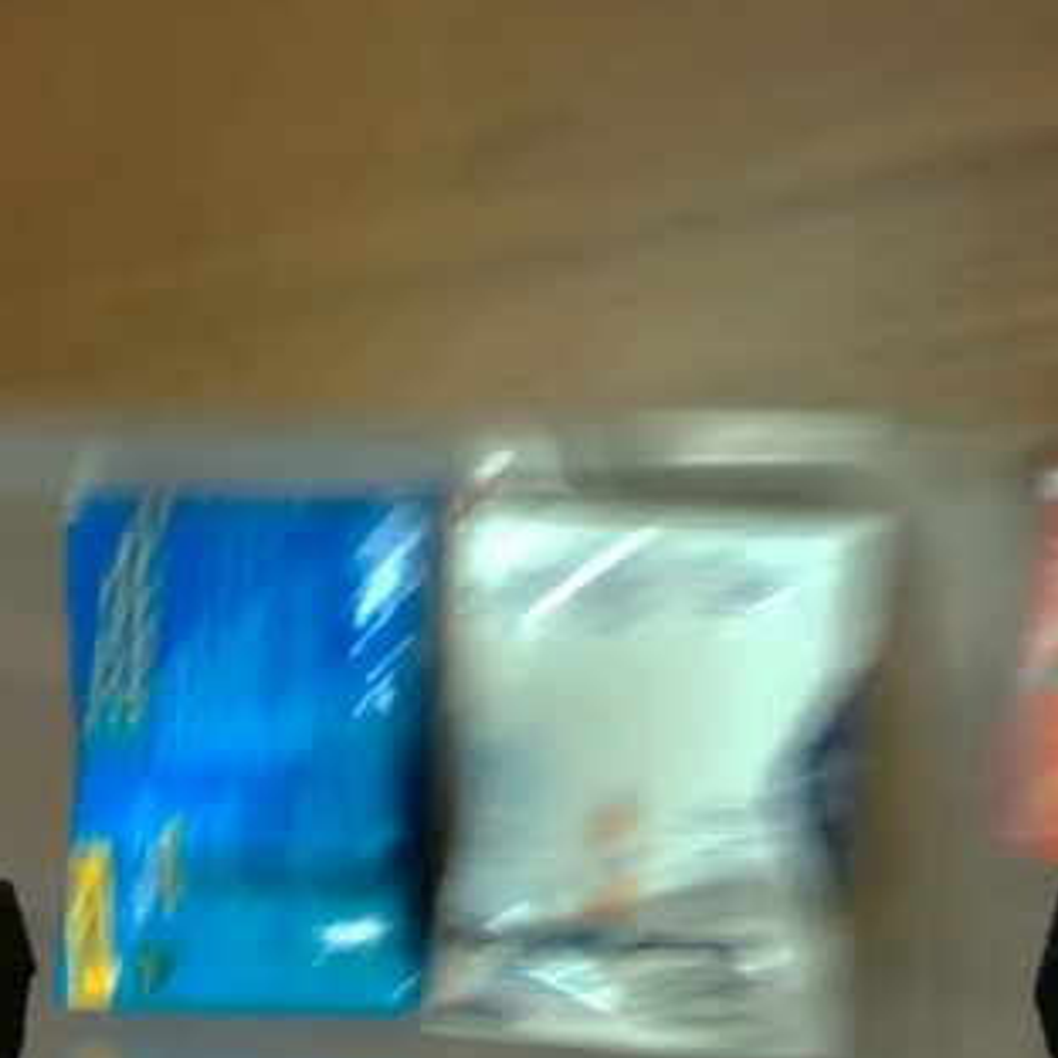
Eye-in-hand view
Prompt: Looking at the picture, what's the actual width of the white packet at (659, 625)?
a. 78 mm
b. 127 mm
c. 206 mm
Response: a

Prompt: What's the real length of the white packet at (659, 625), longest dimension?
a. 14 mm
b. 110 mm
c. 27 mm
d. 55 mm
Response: b

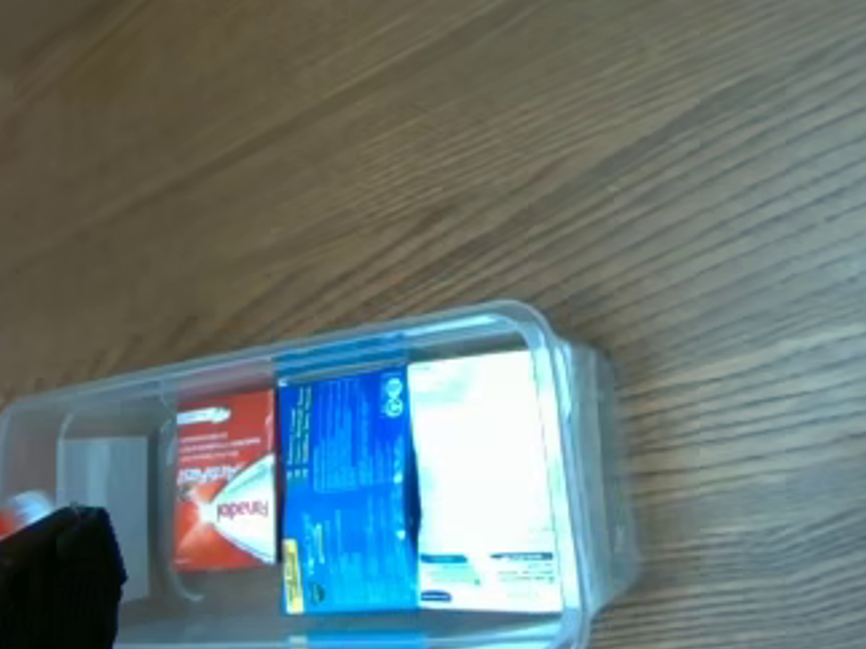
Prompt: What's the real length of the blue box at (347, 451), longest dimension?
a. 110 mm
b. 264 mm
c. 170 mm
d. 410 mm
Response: a

